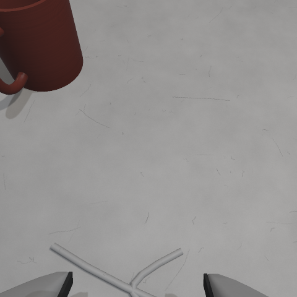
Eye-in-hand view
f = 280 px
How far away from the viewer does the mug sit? Approx. 0.25 meters.
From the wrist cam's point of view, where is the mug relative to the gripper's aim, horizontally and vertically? 0.10 meters to the left; 0.13 meters up.
